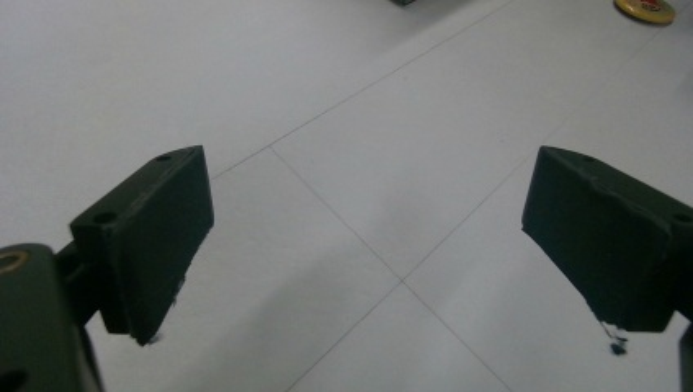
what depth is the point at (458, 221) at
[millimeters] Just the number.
166

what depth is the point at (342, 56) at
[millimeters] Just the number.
221

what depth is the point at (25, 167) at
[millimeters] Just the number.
162

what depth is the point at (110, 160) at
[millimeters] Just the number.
168

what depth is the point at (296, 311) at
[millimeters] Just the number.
139

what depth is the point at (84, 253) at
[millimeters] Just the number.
61

